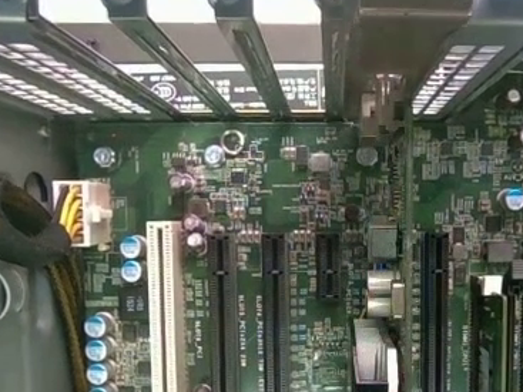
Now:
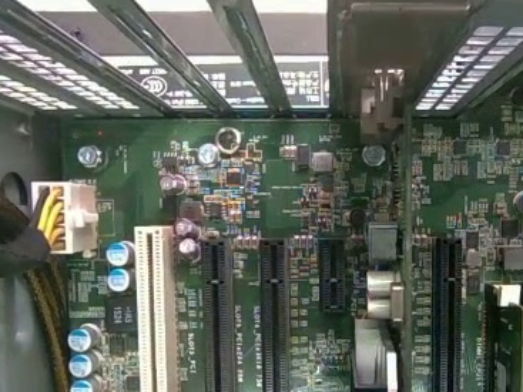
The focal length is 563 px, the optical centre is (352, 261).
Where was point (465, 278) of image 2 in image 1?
[452, 270]
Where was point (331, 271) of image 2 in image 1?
[327, 263]
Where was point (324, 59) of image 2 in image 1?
[320, 67]
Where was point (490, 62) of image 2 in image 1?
[468, 73]
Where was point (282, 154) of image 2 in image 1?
[283, 155]
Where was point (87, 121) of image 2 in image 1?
[101, 124]
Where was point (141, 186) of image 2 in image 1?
[152, 184]
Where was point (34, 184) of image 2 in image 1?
[56, 183]
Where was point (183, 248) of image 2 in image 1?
[190, 242]
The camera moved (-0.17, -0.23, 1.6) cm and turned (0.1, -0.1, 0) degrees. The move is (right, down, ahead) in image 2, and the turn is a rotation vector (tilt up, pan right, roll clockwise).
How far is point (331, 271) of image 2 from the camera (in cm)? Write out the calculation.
In image 1: (327, 263)
Lens distortion: small
Without the rotation = (327, 263) rotated by (-0.1, 0.1, 0) degrees = (328, 264)
Shift in y = 264 - 271 = -7 px, too small to triangulate
Estimated depth ≈ 20.1 cm
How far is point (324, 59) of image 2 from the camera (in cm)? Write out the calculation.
In image 1: (320, 67)
Lens distortion: small
Without the rotation = (320, 67) rotated by (-0.1, 0.1, 0) degrees = (321, 68)
Shift in y = 68 - 59 = 9 px, too small to triangulate
Estimated depth ≈ 13.5 cm
